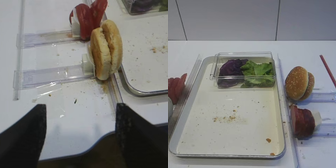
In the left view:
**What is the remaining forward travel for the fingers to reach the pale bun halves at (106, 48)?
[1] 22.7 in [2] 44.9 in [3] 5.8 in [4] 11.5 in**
3

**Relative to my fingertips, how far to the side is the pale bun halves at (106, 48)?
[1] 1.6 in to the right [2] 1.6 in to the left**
1

